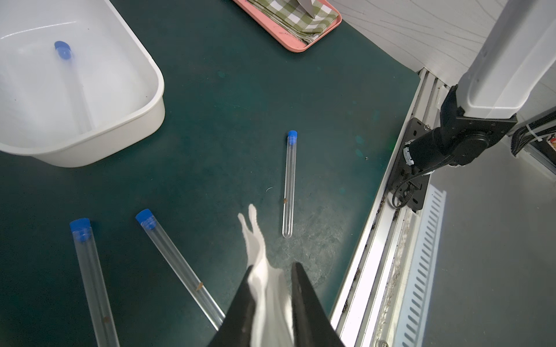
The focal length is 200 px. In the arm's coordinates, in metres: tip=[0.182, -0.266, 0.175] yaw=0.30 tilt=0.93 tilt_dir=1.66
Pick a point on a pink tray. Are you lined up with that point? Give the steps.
Pink tray: pixel (294, 45)
Spot straight below the gripper: (275, 277)
Offset right in the image ≈ 0.083 m
Offset up in the image ≈ 0.400 m
Image right, in the arm's axes = (cos(yaw), sin(yaw)) = (cos(0.30), sin(0.30)) = (0.955, 0.296)
Image up, in the arm's axes = (-sin(yaw), cos(yaw)) = (-0.296, 0.955)
Move = offset right · image right + offset up · image up = 0.083 · (0.955, 0.296) + 0.400 · (-0.296, 0.955) = (-0.039, 0.407) m
New position = tip + move = (0.182, -0.266) + (-0.039, 0.407) = (0.143, 0.141) m
Distance to move = √((-0.039)² + 0.407²) = 0.409 m
Lined up (within 0.02 m)? 0.409 ≥ 0.02, so no
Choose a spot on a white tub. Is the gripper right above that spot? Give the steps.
White tub: pixel (116, 70)
Spot straight below the gripper: (275, 277)
Offset right in the image ≈ -0.203 m
Offset up in the image ≈ 0.253 m
Image right, in the arm's axes = (cos(yaw), sin(yaw)) = (cos(0.30), sin(0.30)) = (0.955, 0.296)
Image up, in the arm's axes = (-sin(yaw), cos(yaw)) = (-0.296, 0.955)
Move = offset right · image right + offset up · image up = -0.203 · (0.955, 0.296) + 0.253 · (-0.296, 0.955) = (-0.269, 0.182) m
New position = tip + move = (0.182, -0.266) + (-0.269, 0.182) = (-0.087, -0.084) m
Distance to move = √((-0.269)² + 0.182²) = 0.325 m
Lined up (within 0.02 m)? 0.325 ≥ 0.02, so no
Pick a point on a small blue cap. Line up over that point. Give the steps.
Small blue cap: pixel (80, 227)
Spot straight below the gripper: (275, 277)
Offset right in the image ≈ -0.173 m
Offset up in the image ≈ 0.039 m
Image right, in the arm's axes = (cos(yaw), sin(yaw)) = (cos(0.30), sin(0.30)) = (0.955, 0.296)
Image up, in the arm's axes = (-sin(yaw), cos(yaw)) = (-0.296, 0.955)
Move = offset right · image right + offset up · image up = -0.173 · (0.955, 0.296) + 0.039 · (-0.296, 0.955) = (-0.177, -0.014) m
New position = tip + move = (0.182, -0.266) + (-0.177, -0.014) = (0.005, -0.280) m
Distance to move = √((-0.177)² + (-0.014)²) = 0.178 m
Lined up to begin with (within 0.02 m)? 0.178 ≥ 0.02, so no
